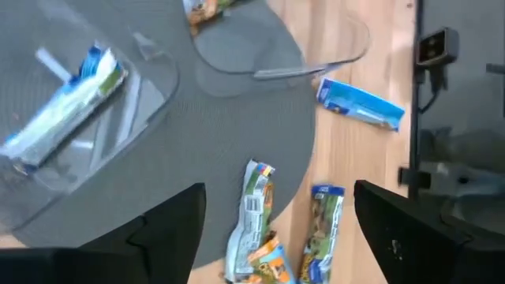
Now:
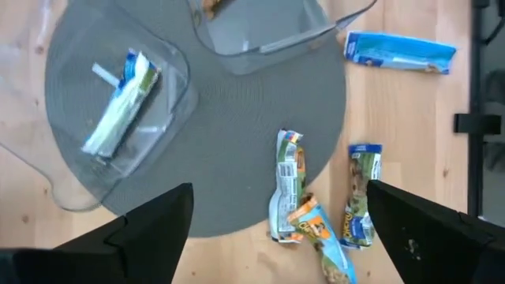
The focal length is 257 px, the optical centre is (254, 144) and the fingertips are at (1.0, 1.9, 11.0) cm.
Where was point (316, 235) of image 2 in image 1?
[274, 278]
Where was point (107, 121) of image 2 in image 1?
[47, 119]
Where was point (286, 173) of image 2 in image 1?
[253, 208]
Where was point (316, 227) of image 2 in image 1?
[276, 269]
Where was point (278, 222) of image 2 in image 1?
[236, 262]
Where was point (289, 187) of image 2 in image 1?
[254, 223]
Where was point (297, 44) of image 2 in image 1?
[288, 77]
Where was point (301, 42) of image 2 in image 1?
[292, 76]
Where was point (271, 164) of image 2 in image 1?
[235, 197]
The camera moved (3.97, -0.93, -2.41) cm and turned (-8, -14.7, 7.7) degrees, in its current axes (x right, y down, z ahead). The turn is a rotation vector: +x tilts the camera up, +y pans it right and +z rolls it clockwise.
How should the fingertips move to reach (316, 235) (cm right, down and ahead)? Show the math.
In image 1: (274, 278)
Lens distortion: small
With the camera's turn undone = (274, 278) rotated by (8, 14.7, -7.7) degrees = (356, 234)
Shift in x = 356 - 316 = 40 px
Pixels from centre = 356 - 254 = 102 px
Depth = (focal length * move right - pixels from centre * move ahead) / shift = (257 * 3.97 - 102 * (-2.41)) / 40 = (1020.29 - (-245.82)) / 40 = 1266.11 / 40 = 31.7 cm
Right of the camera = (x - centre x) * depth / focal length = (316 - 254) * 31.7 / 257 = 7.6 cm
Down from the camera = (y - centre y) * depth / focal length = (235 - 144) * 31.7 / 257 = 11.2 cm
From the fingertips = (right, down, depth) - fingertips = (7.6, 11.2, 31.7) - (1.0, 1.9, 11.0) = (6.6, 9.3, 20.7) cm
Would closing now pinch that exact spot? no
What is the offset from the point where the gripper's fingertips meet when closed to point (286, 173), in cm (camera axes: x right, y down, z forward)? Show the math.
In image 1: (253, 208)
Lens distortion: small
With the camera's turn undone = (253, 208) rotated by (8, 14.7, -7.7) degrees = (326, 168)
Shift in x = 326 - 286 = 40 px
Pixels from centre = 326 - 254 = 72 px
Depth = (focal length * move right - pixels from centre * move ahead) / shift = (257 * 3.97 - 72 * (-2.41)) / 40 = (1020.29 - (-173.52)) / 40 = 1193.81 / 40 = 29.8 cm
Right of the camera = (x - centre x) * depth / focal length = (286 - 254) * 29.8 / 257 = 3.7 cm
Down from the camera = (y - centre y) * depth / focal length = (173 - 144) * 29.8 / 257 = 3.4 cm
From the fingertips = (right, down, depth) - fingertips = (3.7, 3.4, 29.8) - (1.0, 1.9, 11.0) = (2.7, 1.5, 18.8) cm
Would closing now pinch that exact spot? no
